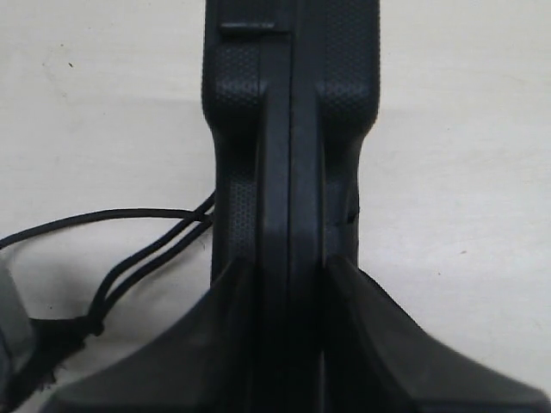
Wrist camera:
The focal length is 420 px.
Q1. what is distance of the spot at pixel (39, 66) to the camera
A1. 37 cm from the camera.

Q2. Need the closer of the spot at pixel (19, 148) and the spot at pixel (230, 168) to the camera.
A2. Should be the spot at pixel (230, 168).

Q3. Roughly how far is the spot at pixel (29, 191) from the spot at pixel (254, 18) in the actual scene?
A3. Roughly 30 cm in a straight line.

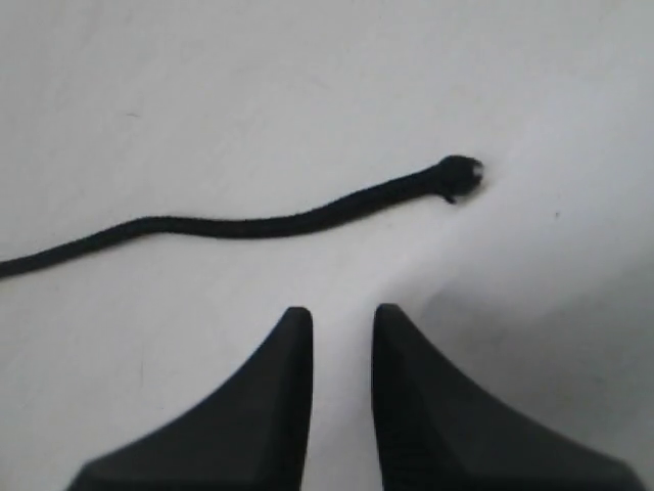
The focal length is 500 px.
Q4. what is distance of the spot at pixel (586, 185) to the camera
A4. 15 cm from the camera.

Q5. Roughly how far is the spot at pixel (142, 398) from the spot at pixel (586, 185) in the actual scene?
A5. Roughly 17 cm in a straight line.

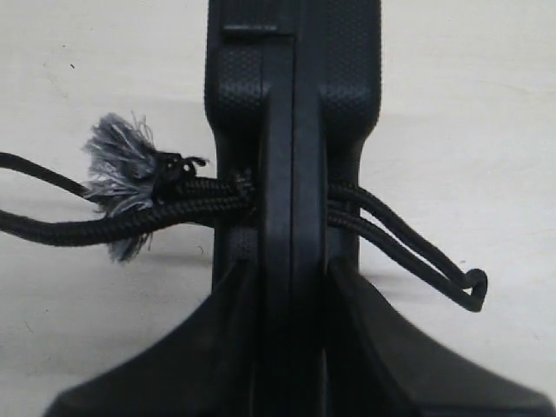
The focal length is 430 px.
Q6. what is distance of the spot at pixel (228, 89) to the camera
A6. 12 cm from the camera.

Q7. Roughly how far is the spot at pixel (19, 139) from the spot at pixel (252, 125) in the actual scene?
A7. Roughly 31 cm in a straight line.

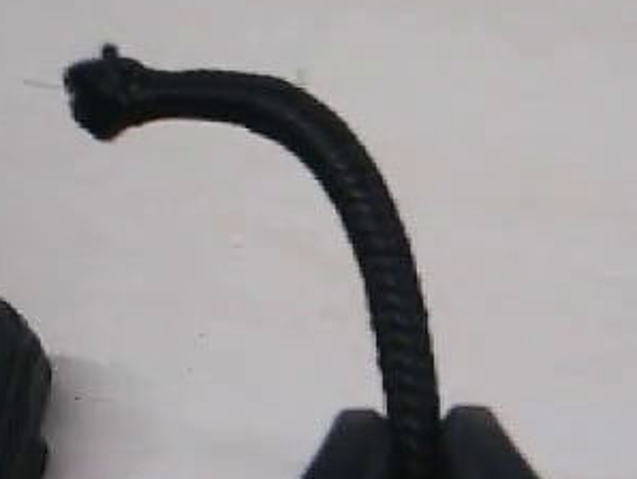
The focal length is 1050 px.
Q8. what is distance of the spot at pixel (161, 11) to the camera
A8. 43 cm from the camera.

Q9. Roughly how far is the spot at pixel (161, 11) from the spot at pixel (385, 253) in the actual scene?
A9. Roughly 34 cm in a straight line.

